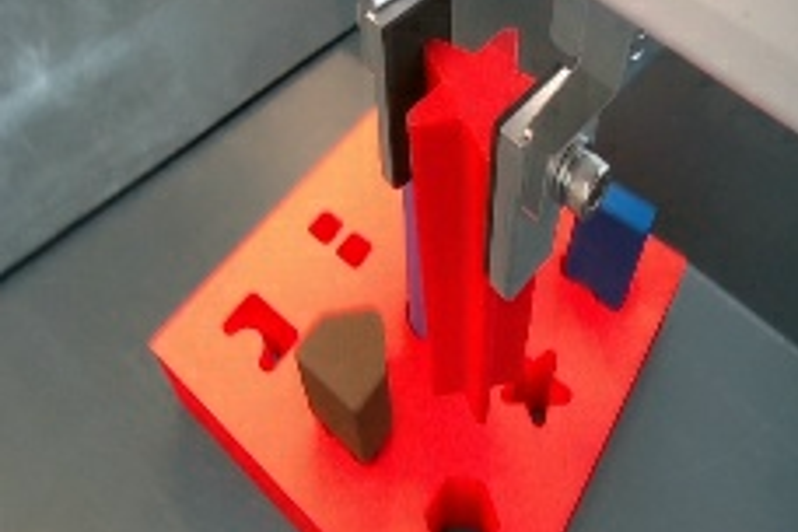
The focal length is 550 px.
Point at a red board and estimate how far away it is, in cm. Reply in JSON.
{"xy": [337, 243], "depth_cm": 34.3}
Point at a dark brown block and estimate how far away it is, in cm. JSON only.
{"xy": [341, 362], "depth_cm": 24.4}
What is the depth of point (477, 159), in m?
0.12
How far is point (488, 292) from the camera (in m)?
0.15
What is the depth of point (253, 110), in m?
0.48
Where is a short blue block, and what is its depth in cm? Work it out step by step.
Location: (603, 250)
Edges: (577, 231), (639, 254)
Size in pixels = √((639 − 577)² + (254 − 231)²) = 66 px
Physical size ≈ 3.5 cm
Distance = focal length × physical size ÷ size in pixels = 550 × 3.5 ÷ 66 = 29.2 cm
